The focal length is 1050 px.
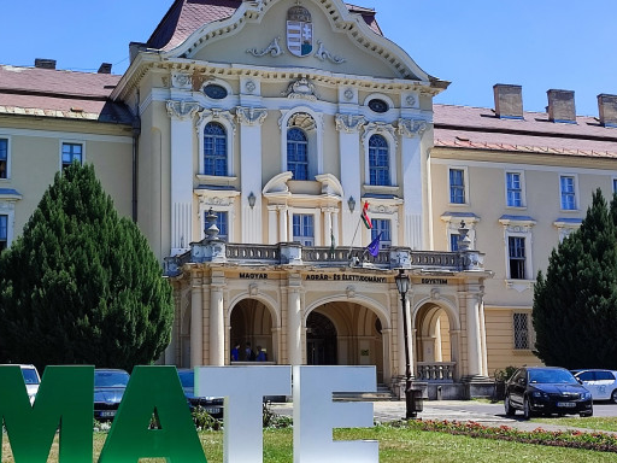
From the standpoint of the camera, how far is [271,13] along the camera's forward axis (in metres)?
44.4

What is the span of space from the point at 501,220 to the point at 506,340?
5585mm

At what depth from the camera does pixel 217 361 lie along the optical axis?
37.6 metres

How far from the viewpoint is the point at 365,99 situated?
45.5 metres

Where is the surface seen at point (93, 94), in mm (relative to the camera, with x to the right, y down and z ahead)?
(-9616, -6115, 46820)

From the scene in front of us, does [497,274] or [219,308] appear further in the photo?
[497,274]

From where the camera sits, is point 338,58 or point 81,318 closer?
point 81,318

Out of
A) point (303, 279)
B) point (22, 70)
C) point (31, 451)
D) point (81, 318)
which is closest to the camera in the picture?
point (31, 451)

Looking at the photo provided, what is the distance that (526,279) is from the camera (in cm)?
4929

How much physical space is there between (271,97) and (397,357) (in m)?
12.0

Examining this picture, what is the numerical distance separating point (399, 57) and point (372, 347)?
12582 mm

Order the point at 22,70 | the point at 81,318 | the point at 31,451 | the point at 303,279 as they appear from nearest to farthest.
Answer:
the point at 31,451, the point at 81,318, the point at 303,279, the point at 22,70

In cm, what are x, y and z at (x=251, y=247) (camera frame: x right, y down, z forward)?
(-213, 61, 3904)

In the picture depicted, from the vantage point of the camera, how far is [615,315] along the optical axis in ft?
133

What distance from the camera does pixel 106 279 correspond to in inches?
1348

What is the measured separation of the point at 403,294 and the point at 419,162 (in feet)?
51.6

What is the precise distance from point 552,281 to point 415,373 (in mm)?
6800

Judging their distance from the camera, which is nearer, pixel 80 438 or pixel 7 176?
pixel 80 438

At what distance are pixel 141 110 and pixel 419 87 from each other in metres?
12.1

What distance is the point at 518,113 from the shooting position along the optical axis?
181 ft

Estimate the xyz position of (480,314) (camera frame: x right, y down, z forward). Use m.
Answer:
(6.92, 3.33, 42.40)

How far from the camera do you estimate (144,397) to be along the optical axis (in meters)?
13.3

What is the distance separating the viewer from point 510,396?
3125cm
